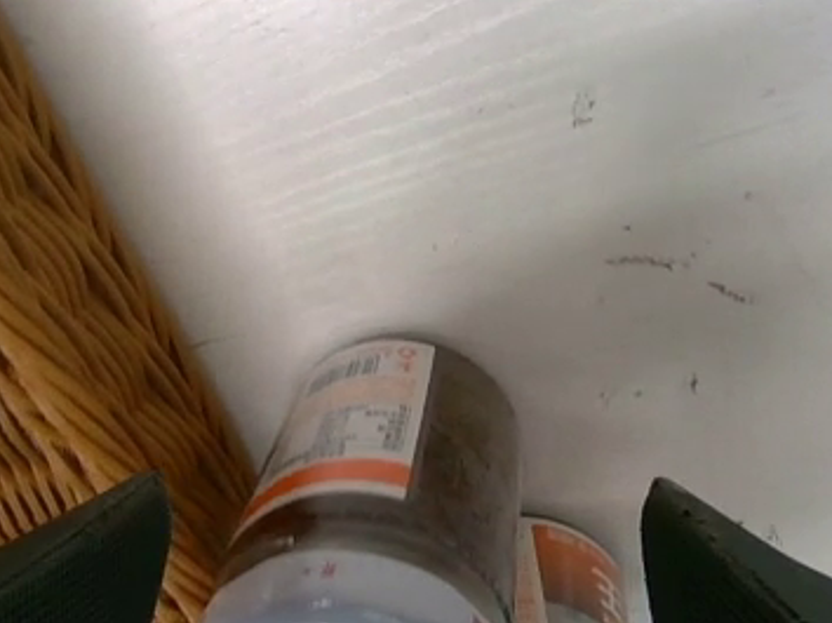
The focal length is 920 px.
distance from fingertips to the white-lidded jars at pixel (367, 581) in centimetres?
Approx. 1.7 cm.

